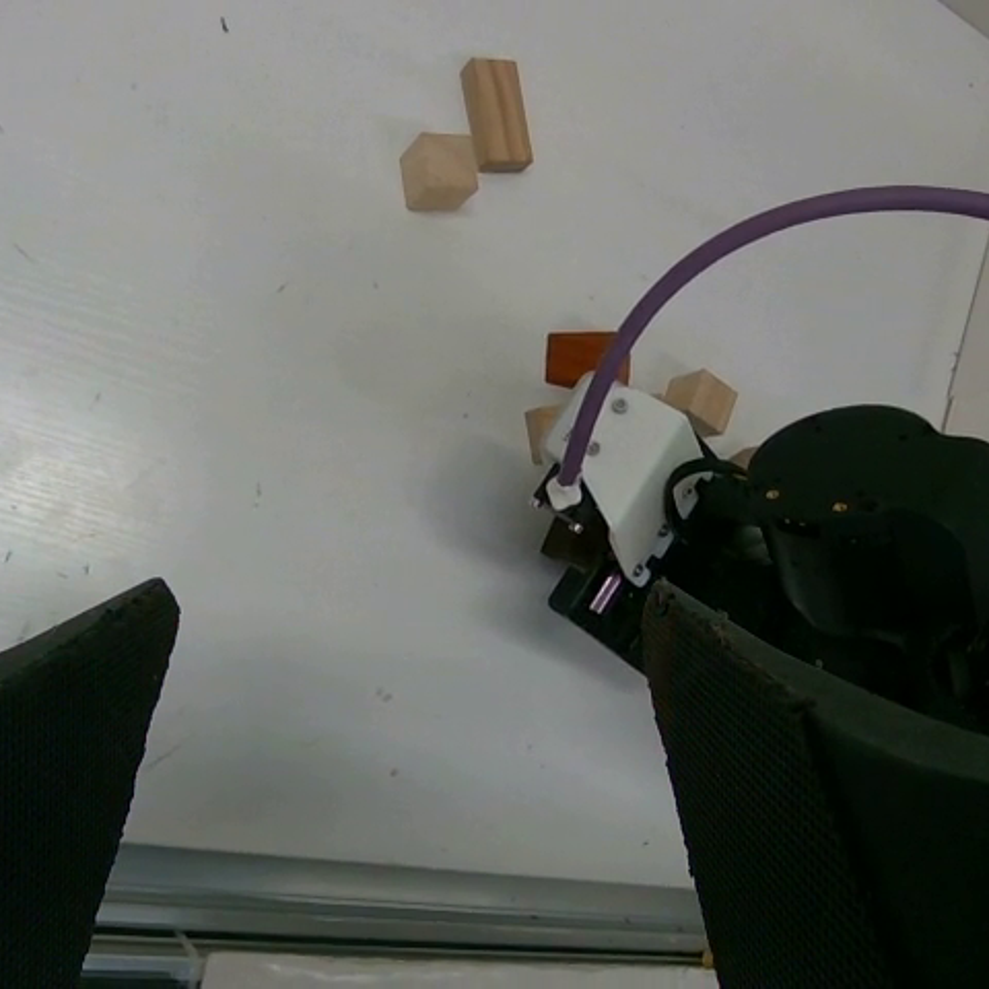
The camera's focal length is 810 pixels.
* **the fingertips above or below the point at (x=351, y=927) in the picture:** above
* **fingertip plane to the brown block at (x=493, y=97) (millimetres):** 374
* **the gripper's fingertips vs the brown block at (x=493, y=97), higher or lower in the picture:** lower
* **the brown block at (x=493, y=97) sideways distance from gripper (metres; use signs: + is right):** +0.03
